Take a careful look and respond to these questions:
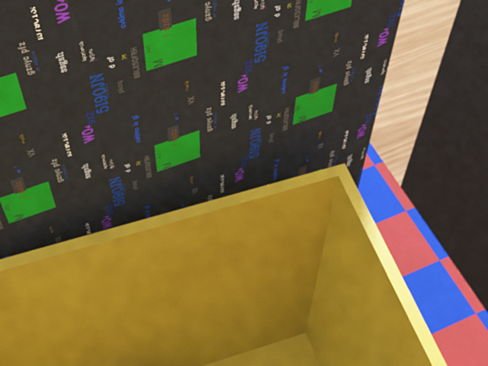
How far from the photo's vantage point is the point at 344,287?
0.405 meters

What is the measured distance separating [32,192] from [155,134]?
2.11 inches

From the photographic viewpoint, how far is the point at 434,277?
53.4 cm

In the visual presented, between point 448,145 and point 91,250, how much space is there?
72.3 centimetres

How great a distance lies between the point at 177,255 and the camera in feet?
1.239

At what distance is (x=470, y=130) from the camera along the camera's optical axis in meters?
0.943

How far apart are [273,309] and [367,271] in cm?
10.8

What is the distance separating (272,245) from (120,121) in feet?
0.370

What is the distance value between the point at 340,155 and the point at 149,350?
14.6cm

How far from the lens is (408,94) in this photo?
1721mm

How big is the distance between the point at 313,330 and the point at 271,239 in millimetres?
111

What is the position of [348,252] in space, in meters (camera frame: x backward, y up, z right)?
(-0.383, -0.031, 0.048)

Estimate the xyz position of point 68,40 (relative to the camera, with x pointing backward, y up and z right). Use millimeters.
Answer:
(-278, 47, -58)

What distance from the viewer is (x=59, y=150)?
321 mm

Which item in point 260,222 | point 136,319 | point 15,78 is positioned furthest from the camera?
point 136,319

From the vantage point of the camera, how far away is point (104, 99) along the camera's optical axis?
12.16 inches

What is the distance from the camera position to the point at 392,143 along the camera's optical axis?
1.649 m

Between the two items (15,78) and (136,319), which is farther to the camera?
(136,319)

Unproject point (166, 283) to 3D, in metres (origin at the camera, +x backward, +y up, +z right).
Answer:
(-0.395, -0.047, -0.036)

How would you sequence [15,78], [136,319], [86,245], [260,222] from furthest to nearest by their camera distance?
[136,319] > [260,222] > [86,245] > [15,78]

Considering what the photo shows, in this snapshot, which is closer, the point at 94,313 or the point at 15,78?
the point at 15,78

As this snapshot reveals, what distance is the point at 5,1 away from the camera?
0.255 metres

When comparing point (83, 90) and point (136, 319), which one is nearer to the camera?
point (83, 90)
